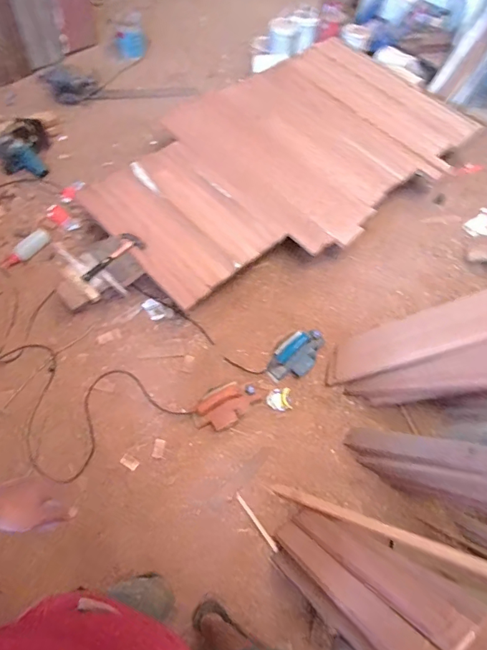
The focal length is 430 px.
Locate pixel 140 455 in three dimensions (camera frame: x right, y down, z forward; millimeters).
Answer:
(-370, 468, 1528)

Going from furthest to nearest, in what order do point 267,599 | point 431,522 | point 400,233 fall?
1. point 400,233
2. point 431,522
3. point 267,599

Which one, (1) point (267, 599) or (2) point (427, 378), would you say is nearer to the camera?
(1) point (267, 599)

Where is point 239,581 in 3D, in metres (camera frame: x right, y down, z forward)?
(-0.016, 0.823, 1.397)

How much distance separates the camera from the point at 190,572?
4.588 feet

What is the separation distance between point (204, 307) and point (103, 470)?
2.588 ft

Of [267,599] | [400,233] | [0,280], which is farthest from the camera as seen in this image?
[400,233]

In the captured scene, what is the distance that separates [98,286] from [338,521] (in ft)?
3.812

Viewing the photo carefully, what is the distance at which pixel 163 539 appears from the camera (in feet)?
4.708

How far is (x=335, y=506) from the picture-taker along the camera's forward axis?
4.888 ft

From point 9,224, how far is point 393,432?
2018 mm

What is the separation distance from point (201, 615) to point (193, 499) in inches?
13.06

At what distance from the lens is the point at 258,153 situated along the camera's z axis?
2.288 metres

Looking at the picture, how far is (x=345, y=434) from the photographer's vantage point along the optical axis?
1666 mm

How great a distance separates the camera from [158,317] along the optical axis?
1.843 m

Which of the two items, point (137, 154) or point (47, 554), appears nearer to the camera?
point (47, 554)

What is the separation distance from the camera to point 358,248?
2028 millimetres

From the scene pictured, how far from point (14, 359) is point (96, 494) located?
0.673 metres

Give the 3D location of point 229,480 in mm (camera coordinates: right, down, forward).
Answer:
(-49, 543, 1516)

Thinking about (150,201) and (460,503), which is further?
(150,201)

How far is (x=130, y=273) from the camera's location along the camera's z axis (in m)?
1.706

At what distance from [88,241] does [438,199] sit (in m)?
2.017

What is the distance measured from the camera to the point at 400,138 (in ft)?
8.061
